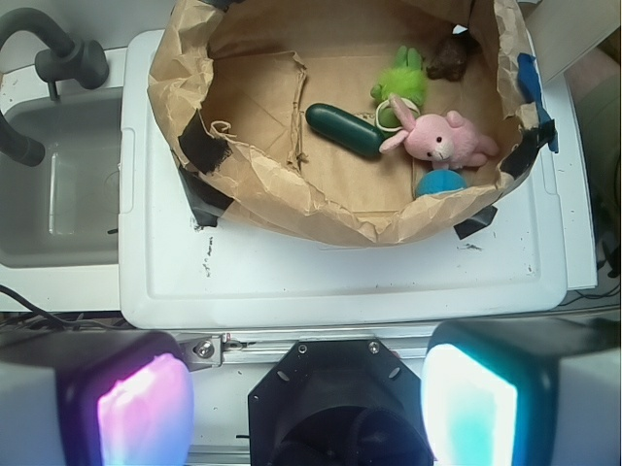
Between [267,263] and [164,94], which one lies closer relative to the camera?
[164,94]

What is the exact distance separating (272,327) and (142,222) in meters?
0.15

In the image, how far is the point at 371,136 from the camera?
26.4cm

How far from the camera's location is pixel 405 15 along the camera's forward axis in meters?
0.28

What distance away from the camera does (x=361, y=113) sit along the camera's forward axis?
29.1 cm

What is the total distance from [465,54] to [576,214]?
7.15 inches

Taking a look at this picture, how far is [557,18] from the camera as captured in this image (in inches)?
9.62

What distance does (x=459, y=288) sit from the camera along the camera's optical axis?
0.28 m

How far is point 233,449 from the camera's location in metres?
0.28

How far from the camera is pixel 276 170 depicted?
0.557 feet

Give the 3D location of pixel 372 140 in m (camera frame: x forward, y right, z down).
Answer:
(0.265, 0.064, -0.081)

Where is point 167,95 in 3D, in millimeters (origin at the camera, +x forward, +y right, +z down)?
(185, -76, -84)

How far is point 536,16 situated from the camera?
26.7 cm

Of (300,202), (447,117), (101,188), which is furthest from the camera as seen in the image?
(101,188)

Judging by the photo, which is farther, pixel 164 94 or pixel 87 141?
pixel 87 141

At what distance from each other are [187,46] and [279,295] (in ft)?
0.66

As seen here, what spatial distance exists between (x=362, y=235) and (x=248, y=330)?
0.522 ft

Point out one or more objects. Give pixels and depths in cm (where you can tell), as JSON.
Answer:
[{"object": "blue ball", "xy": [442, 183]}, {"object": "pink plush", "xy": [442, 139], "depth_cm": 24.2}, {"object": "sink", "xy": [58, 185], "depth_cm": 37.5}]
